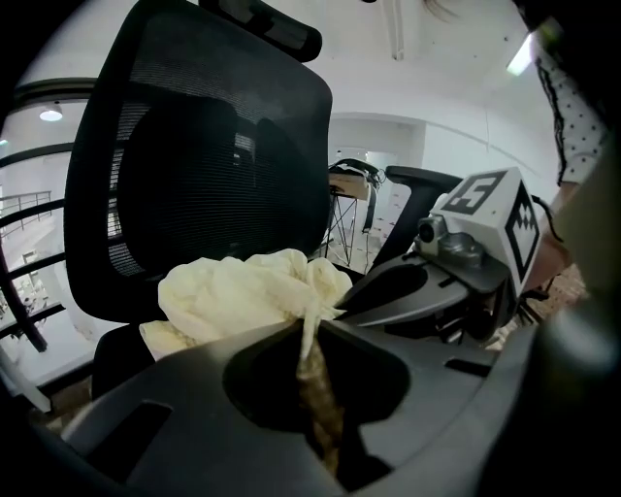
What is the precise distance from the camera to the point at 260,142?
0.685ft

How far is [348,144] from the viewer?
3.57 meters

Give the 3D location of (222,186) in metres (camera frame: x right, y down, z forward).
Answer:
(-0.120, -0.087, 0.184)

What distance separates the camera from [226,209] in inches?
7.72

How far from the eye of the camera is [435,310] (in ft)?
0.24

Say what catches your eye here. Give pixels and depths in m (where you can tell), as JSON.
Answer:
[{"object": "black office chair", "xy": [194, 165], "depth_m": 0.147}, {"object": "pale yellow garment", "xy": [239, 292]}]

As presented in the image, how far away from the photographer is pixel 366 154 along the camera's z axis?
11.683 ft

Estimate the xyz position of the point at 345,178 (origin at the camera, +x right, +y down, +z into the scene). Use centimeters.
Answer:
(15.9, -28.5, 55.8)

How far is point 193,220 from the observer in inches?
6.52

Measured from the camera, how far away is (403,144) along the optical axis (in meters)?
2.68

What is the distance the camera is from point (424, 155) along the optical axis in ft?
5.11

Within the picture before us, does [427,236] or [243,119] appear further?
[243,119]

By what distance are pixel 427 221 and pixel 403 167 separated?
0.744ft

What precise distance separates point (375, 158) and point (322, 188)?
171.65 inches

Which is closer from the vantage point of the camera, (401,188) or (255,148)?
(255,148)

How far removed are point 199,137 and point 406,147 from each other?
434.1 centimetres

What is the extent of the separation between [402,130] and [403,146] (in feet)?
2.66

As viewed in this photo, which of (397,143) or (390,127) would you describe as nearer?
(390,127)
